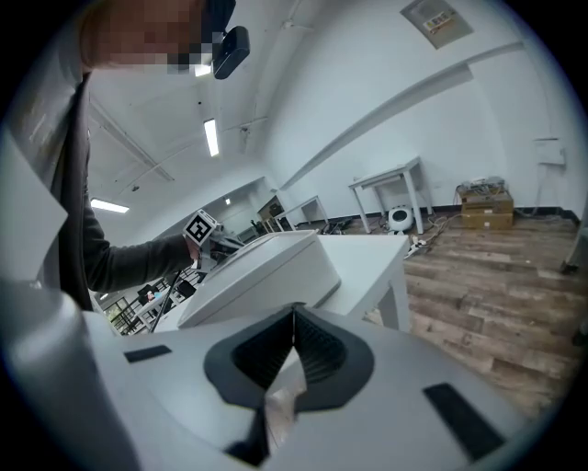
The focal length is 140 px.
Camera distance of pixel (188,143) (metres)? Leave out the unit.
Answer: 2.41
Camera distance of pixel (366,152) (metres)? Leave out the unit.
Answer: 1.69
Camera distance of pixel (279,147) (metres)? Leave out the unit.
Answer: 3.08
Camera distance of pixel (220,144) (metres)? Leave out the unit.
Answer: 3.06
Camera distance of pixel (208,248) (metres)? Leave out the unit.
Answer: 0.32
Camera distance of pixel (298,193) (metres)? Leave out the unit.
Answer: 3.84
